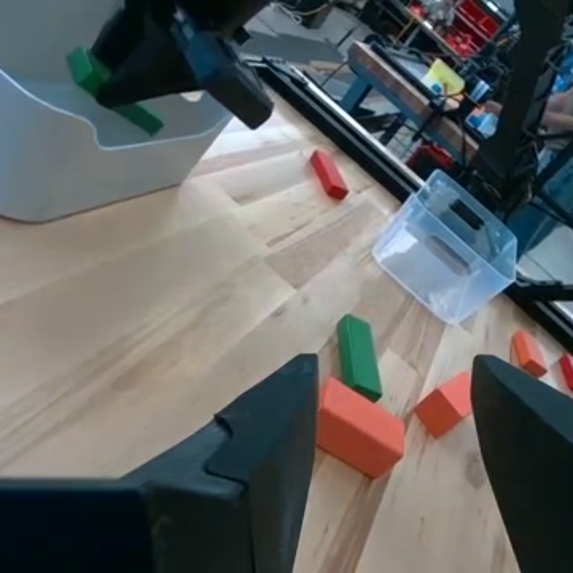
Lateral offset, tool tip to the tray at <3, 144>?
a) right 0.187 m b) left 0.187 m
b
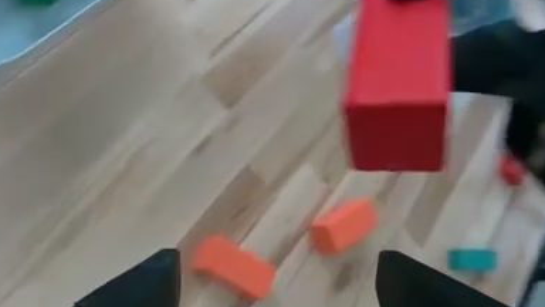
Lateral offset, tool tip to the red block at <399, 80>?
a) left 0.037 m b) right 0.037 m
b
